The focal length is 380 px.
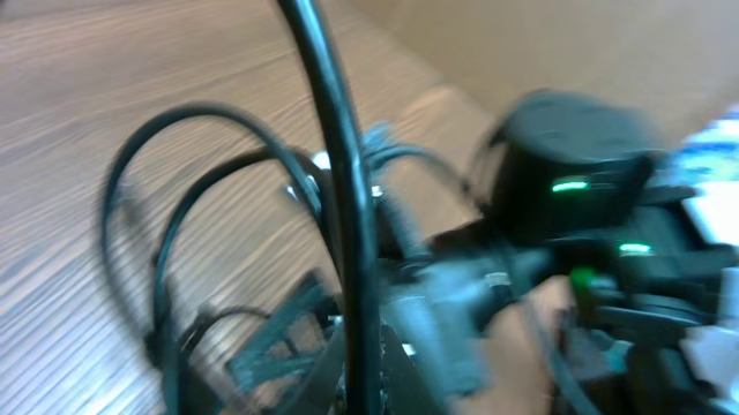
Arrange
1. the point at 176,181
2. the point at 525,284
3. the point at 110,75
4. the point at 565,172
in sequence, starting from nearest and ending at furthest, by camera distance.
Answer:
the point at 565,172 → the point at 525,284 → the point at 176,181 → the point at 110,75

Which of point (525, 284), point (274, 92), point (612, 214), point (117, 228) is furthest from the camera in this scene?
point (274, 92)

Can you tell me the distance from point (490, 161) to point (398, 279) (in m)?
0.084

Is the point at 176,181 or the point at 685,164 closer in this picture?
the point at 176,181

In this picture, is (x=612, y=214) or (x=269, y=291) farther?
(x=269, y=291)

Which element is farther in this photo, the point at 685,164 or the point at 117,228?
the point at 685,164

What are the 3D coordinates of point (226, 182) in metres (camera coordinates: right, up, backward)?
(-0.158, 0.028, -0.413)

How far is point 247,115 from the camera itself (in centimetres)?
48.9

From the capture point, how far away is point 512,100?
804 mm

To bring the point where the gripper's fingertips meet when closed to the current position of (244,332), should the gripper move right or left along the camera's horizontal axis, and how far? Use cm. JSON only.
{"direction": "left", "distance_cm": 11.0}

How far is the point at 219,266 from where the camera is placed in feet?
1.157

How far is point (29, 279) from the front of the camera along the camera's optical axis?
0.278 metres

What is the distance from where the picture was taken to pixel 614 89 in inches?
27.94

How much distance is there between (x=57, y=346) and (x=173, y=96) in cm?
30.0

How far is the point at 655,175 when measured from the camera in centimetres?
17.1

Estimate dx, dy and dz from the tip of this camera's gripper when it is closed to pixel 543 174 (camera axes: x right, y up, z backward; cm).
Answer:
(7.9, 4.9, -7.4)

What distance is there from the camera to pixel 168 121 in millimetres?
419

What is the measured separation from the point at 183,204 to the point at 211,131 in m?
0.122

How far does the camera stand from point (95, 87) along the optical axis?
1.331 feet

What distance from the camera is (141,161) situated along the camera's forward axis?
37.8 cm

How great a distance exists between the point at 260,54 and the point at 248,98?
0.116m

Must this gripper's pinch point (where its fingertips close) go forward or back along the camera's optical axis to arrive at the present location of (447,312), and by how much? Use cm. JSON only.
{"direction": "forward", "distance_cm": 6.9}

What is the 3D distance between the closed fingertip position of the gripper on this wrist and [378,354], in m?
0.028

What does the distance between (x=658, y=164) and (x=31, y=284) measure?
0.405 m

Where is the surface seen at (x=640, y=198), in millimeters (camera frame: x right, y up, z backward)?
(131, 5, -181)

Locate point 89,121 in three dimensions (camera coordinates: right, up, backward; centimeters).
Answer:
(-28.7, 8.8, -37.8)

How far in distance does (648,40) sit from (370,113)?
507 millimetres
